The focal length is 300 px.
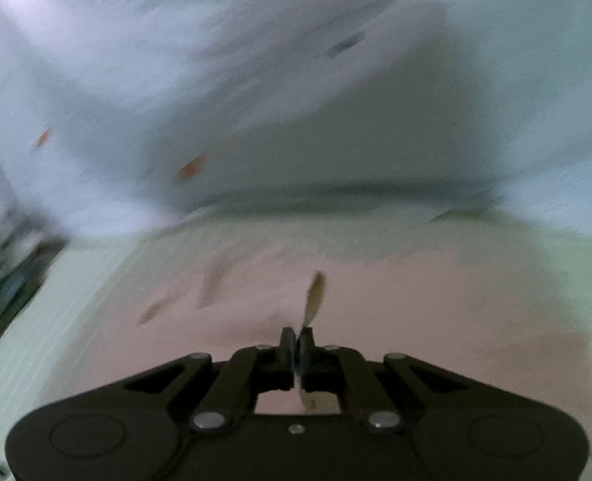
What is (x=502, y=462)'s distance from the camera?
33 mm

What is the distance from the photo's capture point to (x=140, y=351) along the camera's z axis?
277mm

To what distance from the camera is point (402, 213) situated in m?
0.391

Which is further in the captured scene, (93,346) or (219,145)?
(219,145)

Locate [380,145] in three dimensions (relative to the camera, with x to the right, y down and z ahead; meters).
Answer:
(0.106, -0.122, 0.357)

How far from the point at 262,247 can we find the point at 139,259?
0.710 feet

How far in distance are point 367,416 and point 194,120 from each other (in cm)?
41.6

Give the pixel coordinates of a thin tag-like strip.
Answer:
[313, 299]

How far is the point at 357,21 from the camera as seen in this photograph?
0.268 metres

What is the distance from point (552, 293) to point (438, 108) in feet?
0.808

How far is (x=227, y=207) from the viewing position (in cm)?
48.5

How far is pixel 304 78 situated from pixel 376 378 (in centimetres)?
33.6

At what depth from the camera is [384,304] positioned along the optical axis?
0.884ft

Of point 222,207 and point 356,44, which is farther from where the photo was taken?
point 222,207

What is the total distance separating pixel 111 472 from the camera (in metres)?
0.032

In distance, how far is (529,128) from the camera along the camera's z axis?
277 millimetres

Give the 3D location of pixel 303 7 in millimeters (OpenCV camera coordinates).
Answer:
(7, -275, 273)

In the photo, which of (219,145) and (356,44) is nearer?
(356,44)
